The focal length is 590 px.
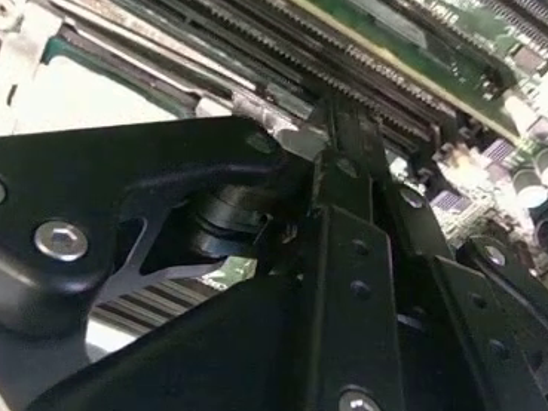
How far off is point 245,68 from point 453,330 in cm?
9.6

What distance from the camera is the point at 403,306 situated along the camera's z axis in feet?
0.329

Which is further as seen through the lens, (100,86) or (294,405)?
(100,86)

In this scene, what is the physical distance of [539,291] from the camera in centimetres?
11.2

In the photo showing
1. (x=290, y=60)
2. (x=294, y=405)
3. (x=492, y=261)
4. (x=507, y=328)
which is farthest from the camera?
(x=290, y=60)

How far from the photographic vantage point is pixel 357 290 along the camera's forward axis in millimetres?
84

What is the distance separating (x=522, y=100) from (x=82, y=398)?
0.117m

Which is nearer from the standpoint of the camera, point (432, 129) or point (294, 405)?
point (294, 405)

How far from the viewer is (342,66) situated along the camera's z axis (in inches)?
5.96

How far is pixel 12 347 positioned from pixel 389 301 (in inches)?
1.90

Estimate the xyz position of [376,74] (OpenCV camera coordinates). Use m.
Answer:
(0.027, -0.035, 0.153)

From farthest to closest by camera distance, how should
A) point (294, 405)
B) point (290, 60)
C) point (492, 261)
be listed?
point (290, 60), point (492, 261), point (294, 405)

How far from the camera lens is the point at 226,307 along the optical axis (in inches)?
3.13

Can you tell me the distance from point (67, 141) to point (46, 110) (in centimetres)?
8.6

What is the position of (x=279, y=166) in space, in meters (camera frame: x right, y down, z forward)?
(0.001, -0.008, 0.114)

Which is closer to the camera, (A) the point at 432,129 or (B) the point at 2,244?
(B) the point at 2,244

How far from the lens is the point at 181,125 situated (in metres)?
0.107

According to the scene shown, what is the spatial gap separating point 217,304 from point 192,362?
0.44 inches

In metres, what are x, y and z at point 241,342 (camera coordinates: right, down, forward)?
(-0.004, 0.017, 0.076)

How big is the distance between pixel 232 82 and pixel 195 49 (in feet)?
0.044

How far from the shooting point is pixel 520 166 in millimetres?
170

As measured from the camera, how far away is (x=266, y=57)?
15.2 centimetres

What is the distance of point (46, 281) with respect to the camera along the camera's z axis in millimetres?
68
